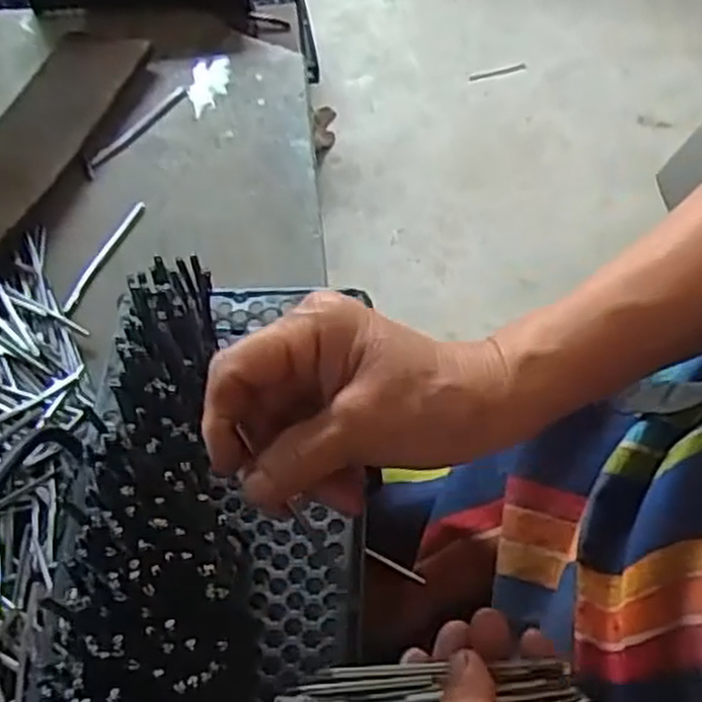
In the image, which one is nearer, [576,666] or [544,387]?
[544,387]

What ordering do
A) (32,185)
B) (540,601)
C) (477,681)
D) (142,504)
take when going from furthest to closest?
1. (32,185)
2. (540,601)
3. (142,504)
4. (477,681)

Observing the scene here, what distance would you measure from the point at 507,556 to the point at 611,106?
1.137m

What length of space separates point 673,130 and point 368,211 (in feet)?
1.700

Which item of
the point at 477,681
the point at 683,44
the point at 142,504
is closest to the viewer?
the point at 477,681

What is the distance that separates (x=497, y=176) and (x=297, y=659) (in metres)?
1.075

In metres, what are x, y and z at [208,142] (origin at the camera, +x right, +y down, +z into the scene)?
(-0.113, -0.165, 0.650)

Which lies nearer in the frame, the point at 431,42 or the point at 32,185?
the point at 32,185

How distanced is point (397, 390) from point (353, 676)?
5.32 inches

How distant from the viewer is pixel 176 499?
1.146ft

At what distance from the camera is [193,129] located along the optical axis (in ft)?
2.150

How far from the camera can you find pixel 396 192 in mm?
1288

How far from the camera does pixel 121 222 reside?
0.611 meters

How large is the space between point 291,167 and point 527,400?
1.202 ft

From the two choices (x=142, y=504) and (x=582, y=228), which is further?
(x=582, y=228)

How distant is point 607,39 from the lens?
1.472 metres

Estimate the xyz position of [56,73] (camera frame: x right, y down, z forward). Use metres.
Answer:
(-0.238, -0.223, 0.665)

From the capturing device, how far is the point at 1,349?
0.532 meters

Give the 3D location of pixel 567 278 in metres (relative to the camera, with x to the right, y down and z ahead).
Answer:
(0.324, -0.108, 1.225)

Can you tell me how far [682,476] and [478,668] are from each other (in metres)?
0.138

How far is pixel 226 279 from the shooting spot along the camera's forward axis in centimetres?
58.2

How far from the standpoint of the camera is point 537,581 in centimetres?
42.6

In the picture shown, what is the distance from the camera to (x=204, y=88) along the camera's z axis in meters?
0.678
